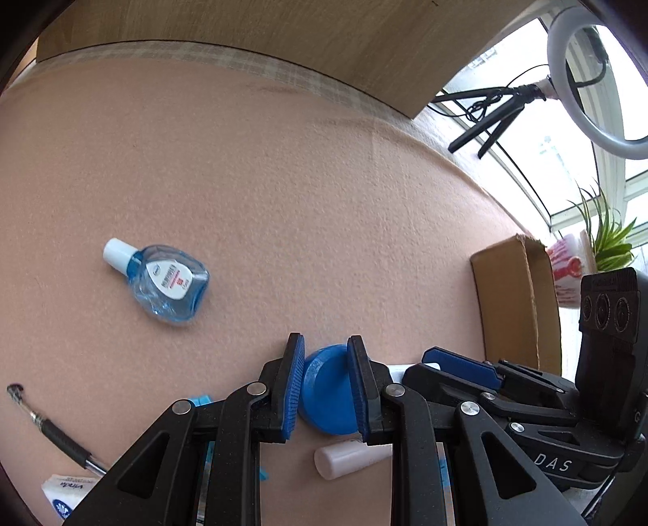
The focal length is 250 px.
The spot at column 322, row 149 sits 16 centimetres from the camera.
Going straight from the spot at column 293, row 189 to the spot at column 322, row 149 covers 5 centimetres.
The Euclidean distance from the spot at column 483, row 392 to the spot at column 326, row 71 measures 29 centimetres.
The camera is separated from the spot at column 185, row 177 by 11 centimetres.
